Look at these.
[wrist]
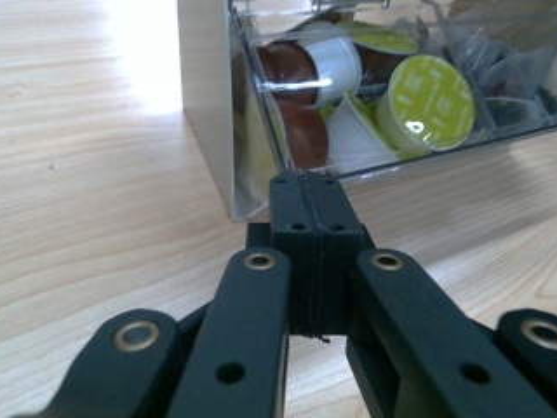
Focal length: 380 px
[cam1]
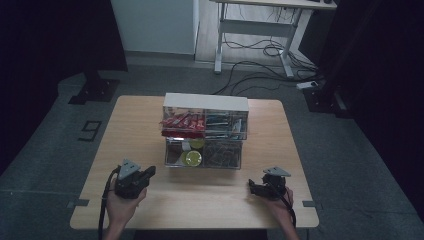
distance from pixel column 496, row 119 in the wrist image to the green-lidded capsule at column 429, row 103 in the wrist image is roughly 6.5 cm
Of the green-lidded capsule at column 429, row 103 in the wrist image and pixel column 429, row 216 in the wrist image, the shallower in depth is the green-lidded capsule at column 429, row 103 in the wrist image.
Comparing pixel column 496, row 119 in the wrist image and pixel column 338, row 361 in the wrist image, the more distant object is pixel column 496, row 119 in the wrist image.
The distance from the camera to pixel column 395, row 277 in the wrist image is 7.2 cm.
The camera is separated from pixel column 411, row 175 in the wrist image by 29.5 cm.
